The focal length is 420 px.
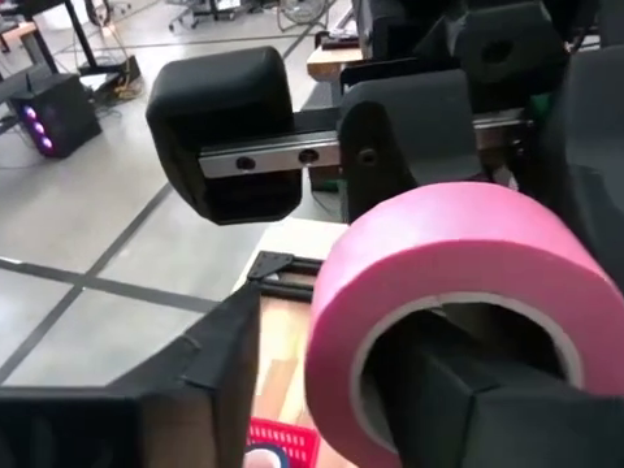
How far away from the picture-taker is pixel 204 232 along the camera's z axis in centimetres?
212.2

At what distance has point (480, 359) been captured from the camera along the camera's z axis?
6.9 centimetres

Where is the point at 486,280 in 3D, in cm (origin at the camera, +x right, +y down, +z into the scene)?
(2.9, 0.8, 7.4)

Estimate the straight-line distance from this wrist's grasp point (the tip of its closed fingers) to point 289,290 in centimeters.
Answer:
51.8

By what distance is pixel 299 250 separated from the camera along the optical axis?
681 millimetres

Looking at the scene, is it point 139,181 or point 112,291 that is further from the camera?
point 139,181

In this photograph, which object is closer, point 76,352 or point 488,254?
point 488,254

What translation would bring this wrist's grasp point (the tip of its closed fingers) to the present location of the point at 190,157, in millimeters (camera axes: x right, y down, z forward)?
(-41, -46, 29)

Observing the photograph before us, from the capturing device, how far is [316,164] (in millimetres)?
139

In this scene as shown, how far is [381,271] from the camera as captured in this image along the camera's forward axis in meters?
0.075

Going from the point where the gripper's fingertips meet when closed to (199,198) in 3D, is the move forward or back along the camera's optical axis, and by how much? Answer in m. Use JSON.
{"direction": "forward", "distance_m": 0.038}

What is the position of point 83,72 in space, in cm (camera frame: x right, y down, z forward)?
(-195.7, -139.0, 344.3)

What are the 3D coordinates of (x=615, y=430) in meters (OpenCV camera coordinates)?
(0.026, 0.017, 0.039)

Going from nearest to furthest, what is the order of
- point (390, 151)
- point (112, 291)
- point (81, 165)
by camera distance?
point (390, 151)
point (112, 291)
point (81, 165)

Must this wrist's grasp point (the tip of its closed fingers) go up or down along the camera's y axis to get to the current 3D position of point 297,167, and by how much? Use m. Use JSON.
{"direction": "up", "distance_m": 0.042}

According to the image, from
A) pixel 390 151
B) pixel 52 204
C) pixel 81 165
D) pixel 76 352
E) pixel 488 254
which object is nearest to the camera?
pixel 488 254

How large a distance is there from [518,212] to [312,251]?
1.960 ft

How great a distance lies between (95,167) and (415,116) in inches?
122.19

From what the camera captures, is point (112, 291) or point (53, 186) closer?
point (112, 291)

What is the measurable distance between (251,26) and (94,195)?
2683 mm

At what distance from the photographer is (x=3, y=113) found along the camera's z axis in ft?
10.267

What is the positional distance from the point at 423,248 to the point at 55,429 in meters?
0.058

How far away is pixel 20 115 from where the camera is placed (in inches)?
108.20

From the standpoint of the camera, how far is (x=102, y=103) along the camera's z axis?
3.434 meters

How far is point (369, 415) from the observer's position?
9.0cm

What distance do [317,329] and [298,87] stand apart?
3.368 metres

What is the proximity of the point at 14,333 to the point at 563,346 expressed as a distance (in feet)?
7.209
